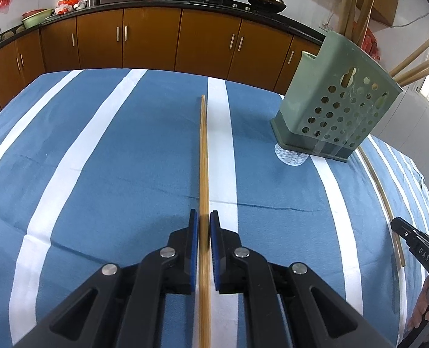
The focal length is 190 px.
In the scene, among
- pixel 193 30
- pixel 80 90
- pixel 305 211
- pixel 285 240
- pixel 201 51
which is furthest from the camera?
pixel 201 51

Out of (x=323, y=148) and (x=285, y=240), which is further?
(x=323, y=148)

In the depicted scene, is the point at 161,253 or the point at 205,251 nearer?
the point at 161,253

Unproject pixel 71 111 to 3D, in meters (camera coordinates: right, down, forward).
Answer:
(-0.173, -0.076, 0.170)

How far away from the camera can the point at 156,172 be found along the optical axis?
0.15 m

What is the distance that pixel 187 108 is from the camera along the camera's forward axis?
8.35 inches

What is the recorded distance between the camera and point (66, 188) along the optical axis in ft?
0.38

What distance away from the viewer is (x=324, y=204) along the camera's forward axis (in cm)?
16.6

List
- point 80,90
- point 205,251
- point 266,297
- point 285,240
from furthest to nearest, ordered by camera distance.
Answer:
1. point 80,90
2. point 285,240
3. point 205,251
4. point 266,297

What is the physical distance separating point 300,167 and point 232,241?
139 millimetres

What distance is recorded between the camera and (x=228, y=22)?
0.88m

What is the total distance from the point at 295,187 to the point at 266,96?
180 millimetres

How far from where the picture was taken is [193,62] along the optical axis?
1.10 meters

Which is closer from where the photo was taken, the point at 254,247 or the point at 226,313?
the point at 226,313

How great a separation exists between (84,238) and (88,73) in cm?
28.9

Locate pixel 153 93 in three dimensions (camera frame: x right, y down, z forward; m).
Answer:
(-0.078, -0.106, 0.220)

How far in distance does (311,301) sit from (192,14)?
1291mm

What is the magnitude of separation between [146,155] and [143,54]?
1.23 metres

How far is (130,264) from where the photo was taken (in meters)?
0.10

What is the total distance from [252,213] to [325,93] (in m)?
0.13

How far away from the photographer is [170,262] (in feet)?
0.23

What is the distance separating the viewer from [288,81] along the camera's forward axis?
1.23m

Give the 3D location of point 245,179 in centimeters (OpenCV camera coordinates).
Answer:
(2.7, 0.5, 16.2)
